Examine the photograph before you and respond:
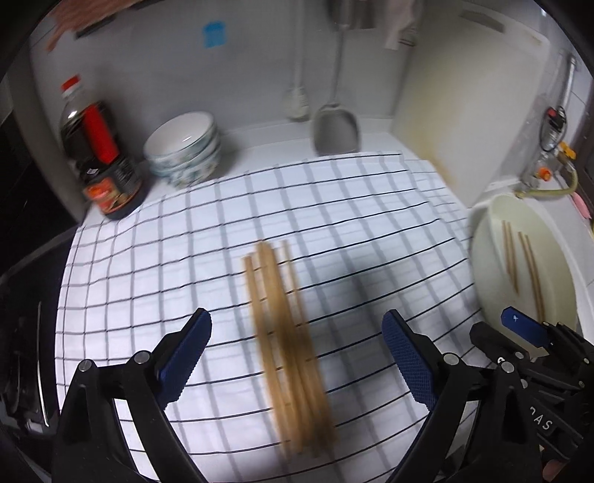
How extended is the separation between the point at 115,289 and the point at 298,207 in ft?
0.94

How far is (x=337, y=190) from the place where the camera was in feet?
1.11

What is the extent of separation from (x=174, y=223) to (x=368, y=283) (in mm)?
273

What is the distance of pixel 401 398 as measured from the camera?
0.18 metres

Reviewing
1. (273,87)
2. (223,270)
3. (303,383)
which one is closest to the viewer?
(303,383)

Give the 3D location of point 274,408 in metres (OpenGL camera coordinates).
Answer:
(-0.022, -0.154, -0.179)

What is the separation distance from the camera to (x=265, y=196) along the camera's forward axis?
0.32 m

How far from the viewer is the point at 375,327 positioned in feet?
0.76

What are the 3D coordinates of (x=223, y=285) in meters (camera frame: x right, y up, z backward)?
(-0.085, -0.043, -0.252)

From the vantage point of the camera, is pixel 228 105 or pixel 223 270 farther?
pixel 228 105

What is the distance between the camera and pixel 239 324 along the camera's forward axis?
228mm

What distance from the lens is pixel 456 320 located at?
9.02 inches

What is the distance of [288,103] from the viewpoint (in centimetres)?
36.0

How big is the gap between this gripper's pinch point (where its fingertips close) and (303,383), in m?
0.12

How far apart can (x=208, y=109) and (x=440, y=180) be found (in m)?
0.46

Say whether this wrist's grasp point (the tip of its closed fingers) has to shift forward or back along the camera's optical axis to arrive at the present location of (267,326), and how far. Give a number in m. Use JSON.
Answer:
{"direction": "forward", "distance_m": 0.097}

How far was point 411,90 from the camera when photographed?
1.180ft

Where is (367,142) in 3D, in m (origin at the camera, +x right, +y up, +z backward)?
(0.155, 0.229, -0.442)

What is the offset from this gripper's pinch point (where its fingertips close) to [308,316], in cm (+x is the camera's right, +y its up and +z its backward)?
(1.3, -3.8, -10.6)

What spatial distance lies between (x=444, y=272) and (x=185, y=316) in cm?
33.7

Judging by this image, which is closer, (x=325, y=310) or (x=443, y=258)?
(x=325, y=310)

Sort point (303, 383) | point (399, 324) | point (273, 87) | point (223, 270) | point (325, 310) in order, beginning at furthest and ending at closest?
point (273, 87) → point (223, 270) → point (325, 310) → point (303, 383) → point (399, 324)

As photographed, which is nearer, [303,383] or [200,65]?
[303,383]

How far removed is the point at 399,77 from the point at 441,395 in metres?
0.56

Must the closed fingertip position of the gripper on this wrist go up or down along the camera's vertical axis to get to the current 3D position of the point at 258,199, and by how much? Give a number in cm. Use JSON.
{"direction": "up", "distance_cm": 10.4}

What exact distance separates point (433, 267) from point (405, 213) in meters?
0.10

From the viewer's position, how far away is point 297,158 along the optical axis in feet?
1.30
